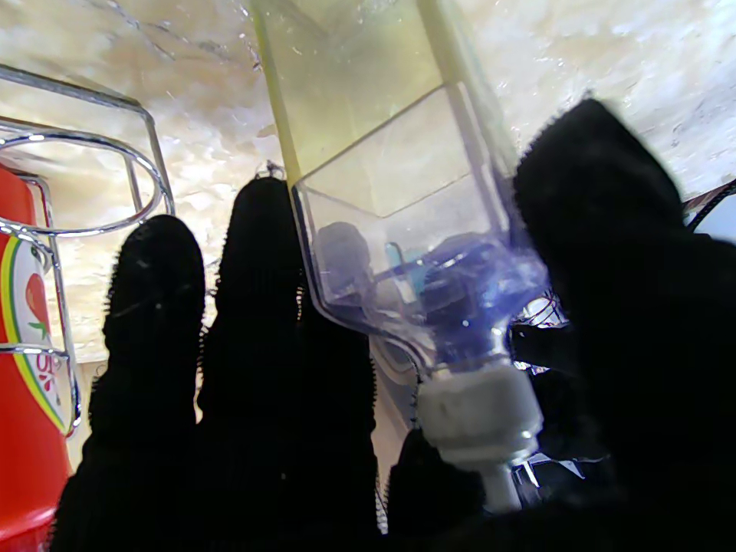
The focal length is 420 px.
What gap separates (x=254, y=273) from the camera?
90 millimetres

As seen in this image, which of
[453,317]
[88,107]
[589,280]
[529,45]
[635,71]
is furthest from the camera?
[635,71]

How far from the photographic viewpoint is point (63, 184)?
0.158 metres

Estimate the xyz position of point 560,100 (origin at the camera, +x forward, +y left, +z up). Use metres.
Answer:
(0.235, -0.103, 0.095)

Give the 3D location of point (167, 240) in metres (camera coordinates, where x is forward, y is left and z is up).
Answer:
(0.087, 0.043, 0.008)

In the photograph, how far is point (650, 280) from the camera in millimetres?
59

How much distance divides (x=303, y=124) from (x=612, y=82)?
0.217 meters

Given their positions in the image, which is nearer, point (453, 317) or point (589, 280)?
point (589, 280)

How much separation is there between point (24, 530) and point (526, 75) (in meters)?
0.252

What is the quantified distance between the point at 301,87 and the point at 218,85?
0.059 meters

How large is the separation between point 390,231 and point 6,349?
11.5 cm

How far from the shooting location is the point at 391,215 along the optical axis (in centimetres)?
8.8

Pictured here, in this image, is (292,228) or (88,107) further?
(88,107)

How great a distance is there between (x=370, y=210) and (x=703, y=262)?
55 mm

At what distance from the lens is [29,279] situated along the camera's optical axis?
0.425 ft

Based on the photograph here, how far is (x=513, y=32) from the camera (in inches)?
6.72

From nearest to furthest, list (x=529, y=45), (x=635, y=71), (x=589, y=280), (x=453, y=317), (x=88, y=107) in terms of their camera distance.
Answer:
(x=589, y=280), (x=453, y=317), (x=88, y=107), (x=529, y=45), (x=635, y=71)

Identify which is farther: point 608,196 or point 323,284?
point 323,284

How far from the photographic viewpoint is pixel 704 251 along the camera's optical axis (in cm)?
5.8

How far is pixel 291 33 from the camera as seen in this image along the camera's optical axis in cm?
10.3

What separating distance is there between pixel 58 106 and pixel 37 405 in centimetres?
9.3

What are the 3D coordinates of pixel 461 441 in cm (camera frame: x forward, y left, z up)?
(7.9, -1.7, -3.0)

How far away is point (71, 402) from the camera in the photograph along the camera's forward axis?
0.133 m
